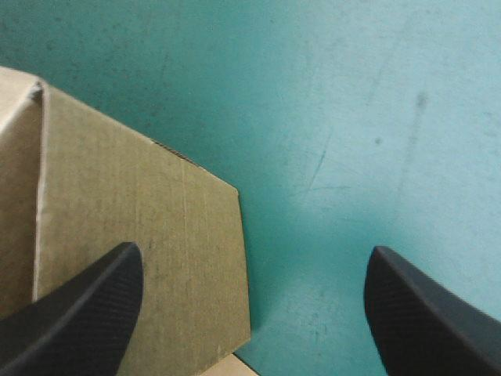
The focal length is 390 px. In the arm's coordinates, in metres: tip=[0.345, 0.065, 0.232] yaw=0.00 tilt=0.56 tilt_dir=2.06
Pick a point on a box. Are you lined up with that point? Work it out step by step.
Box: at (89, 186)
Going straight down, the gripper lands at: (312, 243)
Gap right in the picture ≈ -0.047 m
Gap up in the picture ≈ 0.026 m
Picture right, in the arm's axes = (cos(yaw), sin(yaw)) = (cos(0.00), sin(0.00)) = (1.000, 0.000)
Picture up, in the arm's axes = (-sin(yaw), cos(yaw)) = (0.000, 1.000)
Move = gap right × picture right + gap up × picture up = -0.047 × (1.000, 0.000) + 0.026 × (0.000, 1.000) = (-0.047, 0.026) m
Target = tip + move = (0.345, 0.065) + (-0.047, 0.026) = (0.298, 0.091) m
Length of the move = √((-0.047)² + 0.026²) = 0.054 m
Lined up (within 0.02 m)? 0.054 ≥ 0.02, so no
